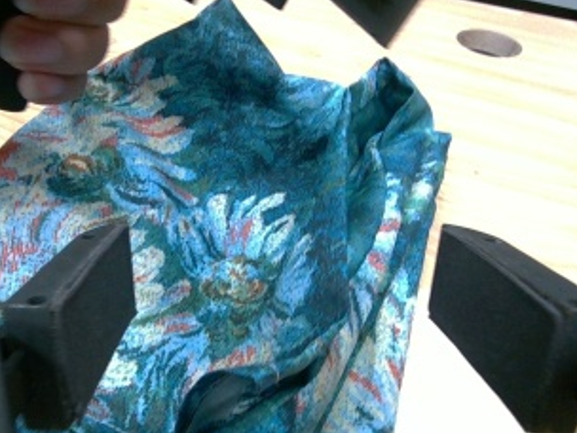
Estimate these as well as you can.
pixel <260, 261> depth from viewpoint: 17.2 centimeters
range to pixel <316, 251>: 13.0 centimeters
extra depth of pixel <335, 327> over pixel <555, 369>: 4.5 centimeters
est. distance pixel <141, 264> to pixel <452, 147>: 19.1 centimeters
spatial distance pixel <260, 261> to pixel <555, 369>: 11.5 centimeters
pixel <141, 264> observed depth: 14.9 centimeters
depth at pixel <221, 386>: 10.8 centimeters
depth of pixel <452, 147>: 25.2 centimeters
